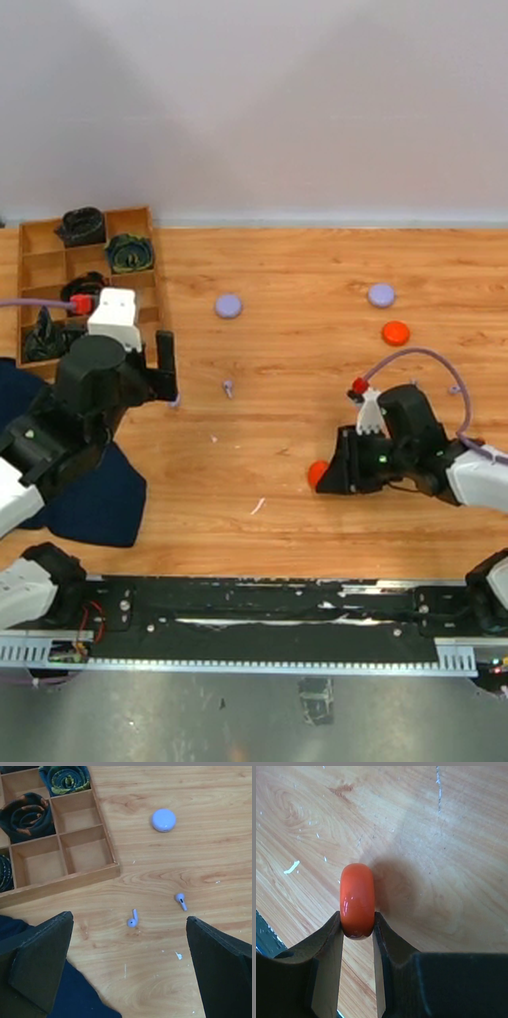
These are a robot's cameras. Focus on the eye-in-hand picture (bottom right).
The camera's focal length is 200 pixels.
Give the depth of the orange-red round case at (x=357, y=900) relative to the camera. (in centimetres)

11.2 centimeters

How far off is the point at (x=377, y=910) from whoever took this picture? (in centimetres)

15.6 centimeters

distance from camera to the point at (x=424, y=829)? (in centimetres)

12.2 centimeters

